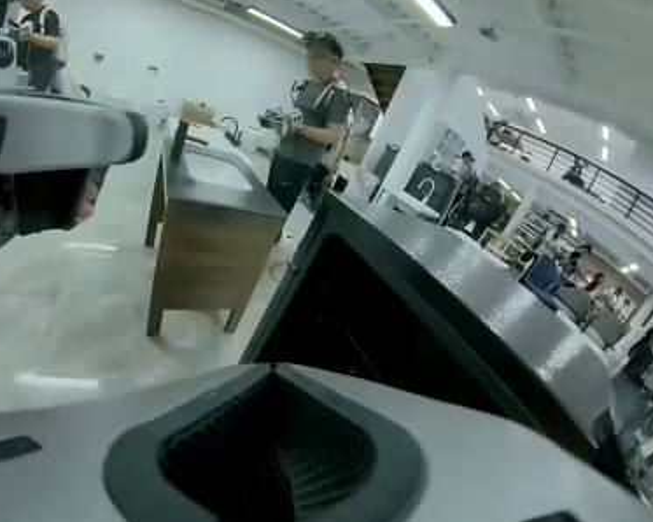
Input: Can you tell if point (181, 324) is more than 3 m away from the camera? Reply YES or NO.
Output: NO
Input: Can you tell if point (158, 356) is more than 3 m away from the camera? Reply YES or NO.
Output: NO
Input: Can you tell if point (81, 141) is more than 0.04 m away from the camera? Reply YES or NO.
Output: YES
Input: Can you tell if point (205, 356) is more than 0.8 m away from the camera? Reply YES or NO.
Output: YES
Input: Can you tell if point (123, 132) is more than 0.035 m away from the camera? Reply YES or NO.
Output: YES
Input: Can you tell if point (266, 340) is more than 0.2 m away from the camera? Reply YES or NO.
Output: YES
